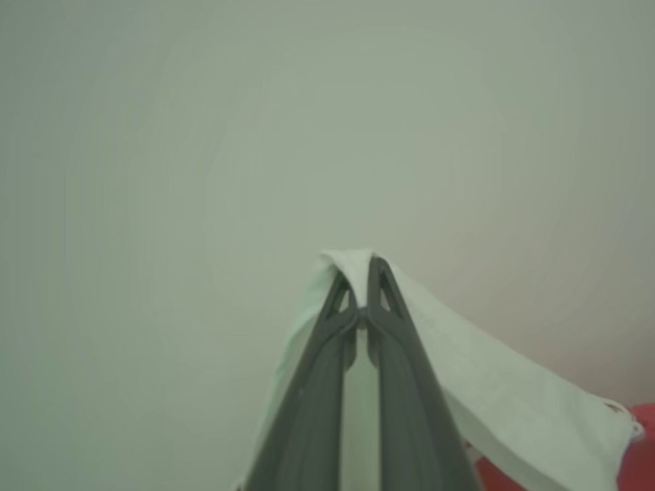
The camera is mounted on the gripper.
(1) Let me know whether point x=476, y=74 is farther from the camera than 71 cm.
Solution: No
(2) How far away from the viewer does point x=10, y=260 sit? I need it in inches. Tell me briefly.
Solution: Point x=10, y=260 appears at a camera distance of 8.7 in.
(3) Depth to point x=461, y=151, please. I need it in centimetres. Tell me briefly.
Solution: In camera coordinates, point x=461, y=151 has a depth of 32.3 cm.
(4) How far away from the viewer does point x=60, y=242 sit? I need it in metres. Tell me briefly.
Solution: Looking through the camera, point x=60, y=242 is about 0.228 m away.
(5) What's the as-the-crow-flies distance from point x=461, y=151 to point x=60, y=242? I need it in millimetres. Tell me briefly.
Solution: A string stretched from point x=461, y=151 to point x=60, y=242 would measure 338 mm.
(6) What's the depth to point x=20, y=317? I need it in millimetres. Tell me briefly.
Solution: Point x=20, y=317 is at a depth of 219 mm.
